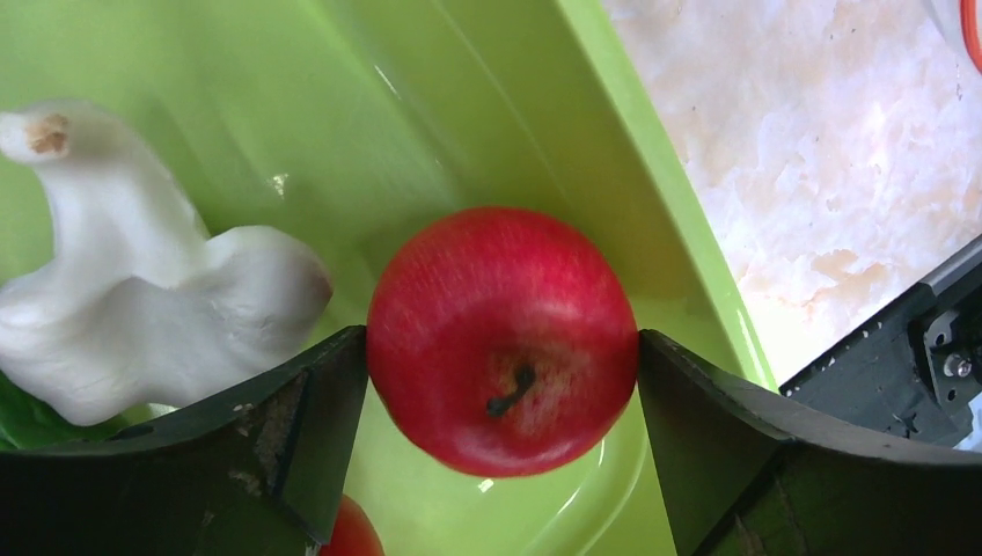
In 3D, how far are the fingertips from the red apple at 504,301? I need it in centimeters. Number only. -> 3.4
